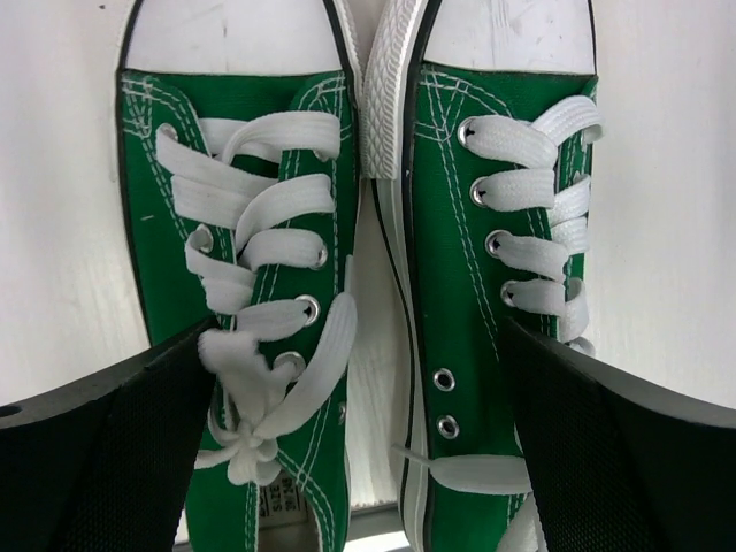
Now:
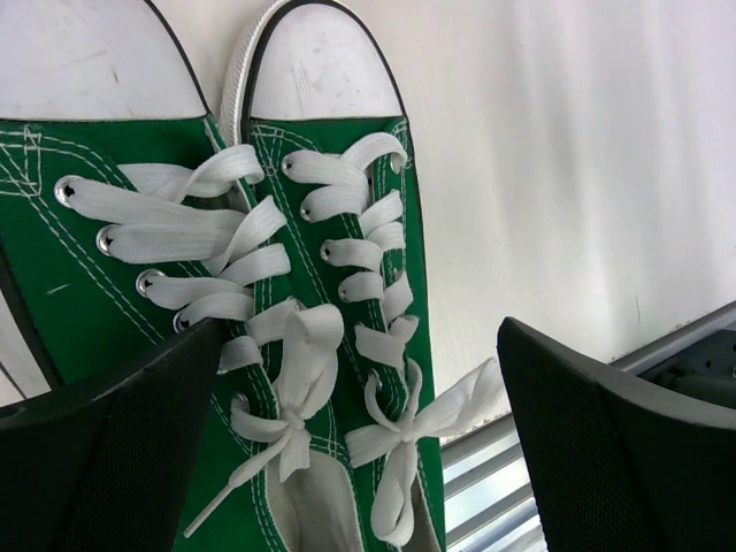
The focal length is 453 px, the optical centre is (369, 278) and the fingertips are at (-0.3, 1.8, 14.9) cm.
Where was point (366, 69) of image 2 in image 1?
[573, 8]
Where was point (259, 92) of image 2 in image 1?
[440, 27]
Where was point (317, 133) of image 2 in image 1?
[509, 91]
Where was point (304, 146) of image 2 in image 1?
[493, 108]
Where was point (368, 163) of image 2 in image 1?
[566, 138]
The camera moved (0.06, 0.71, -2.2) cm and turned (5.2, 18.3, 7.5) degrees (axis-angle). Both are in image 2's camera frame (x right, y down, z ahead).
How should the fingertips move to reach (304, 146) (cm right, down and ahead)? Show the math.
Match in image 1: (493, 108)
Lens distortion: too large to triangulate
Depth by eye ≈ 16.2 cm
Right of the camera = (x - centre x) · depth / focal length = (304 - 369) · 16.2 / 453 = -2.3 cm
Down from the camera = (y - centre y) · depth / focal length = (146 - 278) · 16.2 / 453 = -4.7 cm
From the fingertips = (right, down, depth) - fingertips = (-2.3, -4.7, 16.2) - (-0.3, 1.8, 14.9) = (-2.0, -6.5, 1.3) cm
Between the fingers? no
